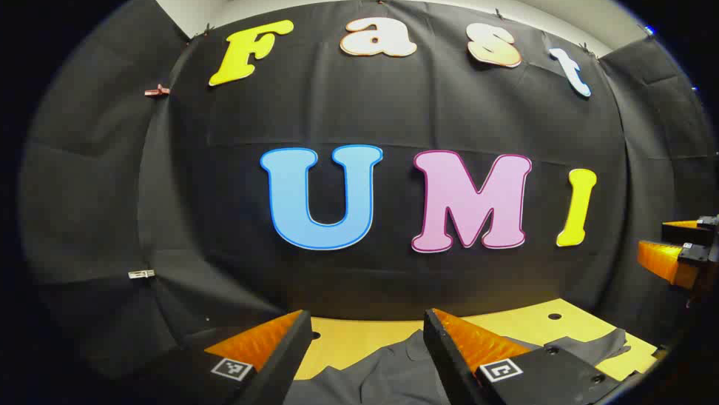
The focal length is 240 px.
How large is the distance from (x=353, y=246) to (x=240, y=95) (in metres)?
0.636

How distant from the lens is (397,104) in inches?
23.35

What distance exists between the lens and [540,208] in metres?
0.579

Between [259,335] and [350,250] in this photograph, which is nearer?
[259,335]

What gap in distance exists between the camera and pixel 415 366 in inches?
17.80

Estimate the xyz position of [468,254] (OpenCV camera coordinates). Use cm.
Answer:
(32.0, 17.2, 62.9)

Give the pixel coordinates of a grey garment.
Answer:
(385, 402)

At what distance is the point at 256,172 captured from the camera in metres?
0.624

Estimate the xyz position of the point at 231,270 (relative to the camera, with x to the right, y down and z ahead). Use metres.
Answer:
(-0.435, 0.256, 0.685)

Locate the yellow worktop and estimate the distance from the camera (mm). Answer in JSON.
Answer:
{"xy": [356, 339], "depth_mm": 613}

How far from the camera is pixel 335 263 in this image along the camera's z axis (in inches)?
26.05

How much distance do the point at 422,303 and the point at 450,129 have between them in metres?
0.599

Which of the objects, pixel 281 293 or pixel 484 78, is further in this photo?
pixel 281 293

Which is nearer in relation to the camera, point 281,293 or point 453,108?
point 453,108

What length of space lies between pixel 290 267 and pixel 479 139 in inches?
27.39

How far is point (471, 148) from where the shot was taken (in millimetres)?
585

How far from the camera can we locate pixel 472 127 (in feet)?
1.898

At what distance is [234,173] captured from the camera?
2.054 feet

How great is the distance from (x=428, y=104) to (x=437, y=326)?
2.066 feet
